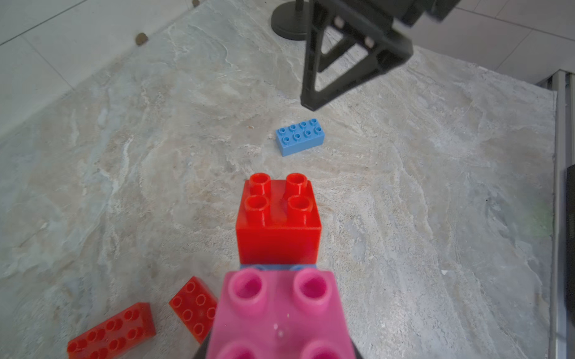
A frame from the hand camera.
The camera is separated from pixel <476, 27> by 42.4 cm.
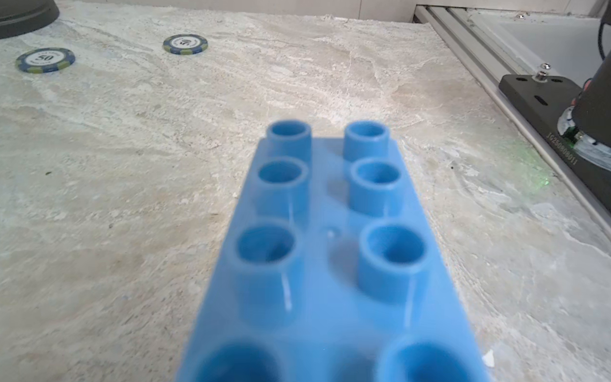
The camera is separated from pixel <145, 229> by 15.6 cm.
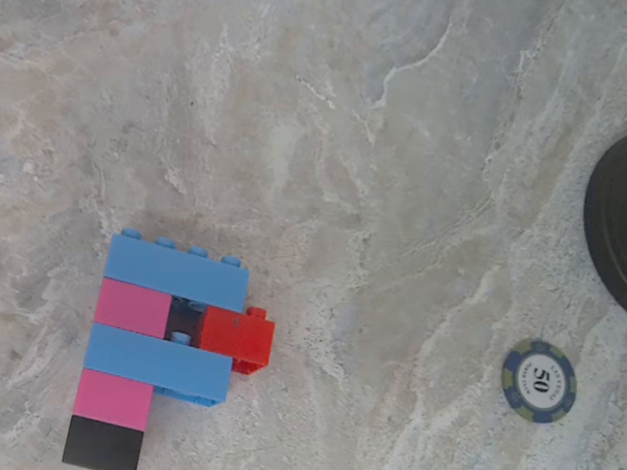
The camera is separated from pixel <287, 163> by 32.8 cm.
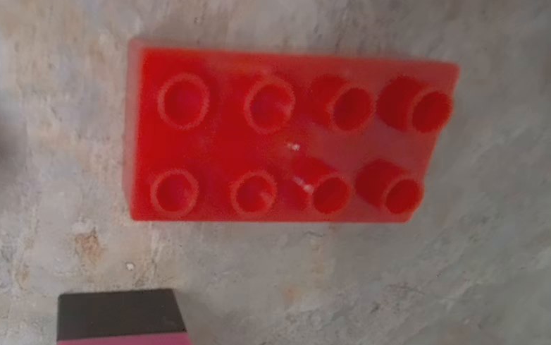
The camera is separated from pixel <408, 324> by 16.2 cm.
